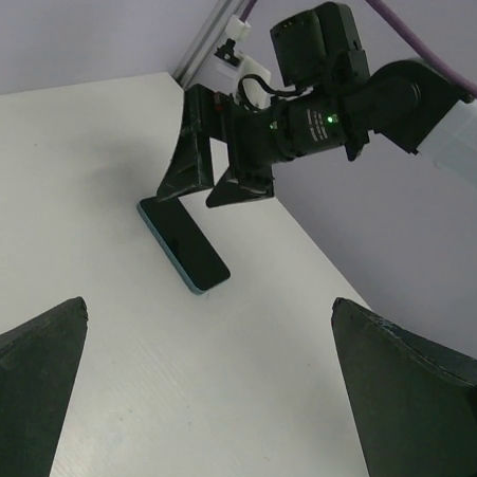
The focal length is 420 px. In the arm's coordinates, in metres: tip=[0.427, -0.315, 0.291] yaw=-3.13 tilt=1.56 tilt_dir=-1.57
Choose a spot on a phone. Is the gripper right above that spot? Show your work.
Phone: pixel (200, 264)
Going straight down, the gripper lands at: (22, 459)
Error right in the picture ≈ 0.153 m
Error up in the picture ≈ 0.253 m
Picture right, in the arm's axes = (cos(yaw), sin(yaw)) = (cos(-3.13), sin(-3.13)) = (-1.000, -0.012)
Picture up, in the arm's axes = (-sin(yaw), cos(yaw)) = (0.012, -1.000)
Move = error right × picture right + error up × picture up = 0.153 × (-1.000, -0.012) + 0.253 × (0.012, -1.000) = (-0.150, -0.255) m
New position = tip + move = (0.427, -0.315) + (-0.150, -0.255) = (0.277, -0.570) m
Length of the move = √((-0.150)² + (-0.255)²) = 0.296 m
Lined up (within 0.02 m)? 0.296 ≥ 0.02, so no
